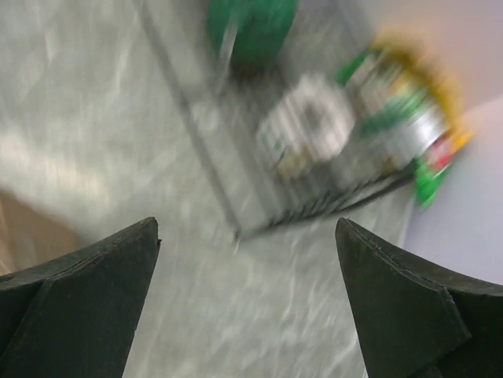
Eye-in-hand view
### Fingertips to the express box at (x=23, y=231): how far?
Something like 34.5 centimeters.

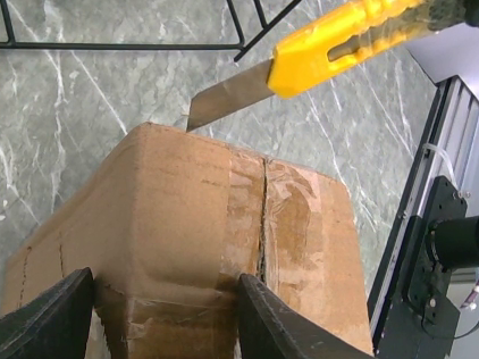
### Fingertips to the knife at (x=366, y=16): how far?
Something like 9.7 centimeters.

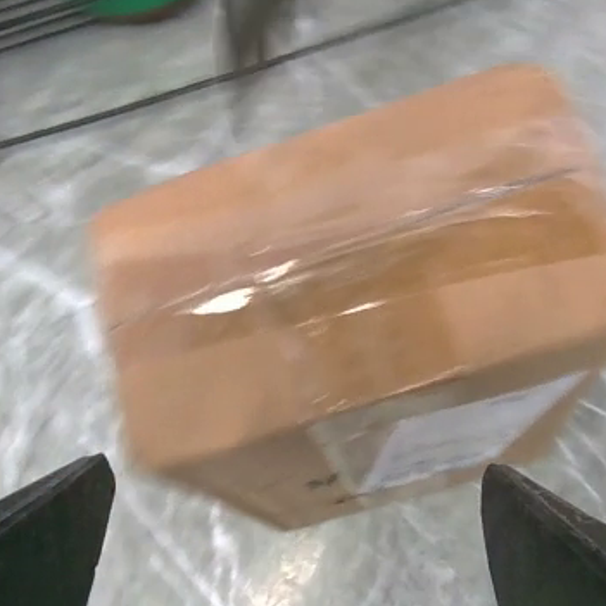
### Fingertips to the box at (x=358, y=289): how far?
Something like 8.4 centimeters.

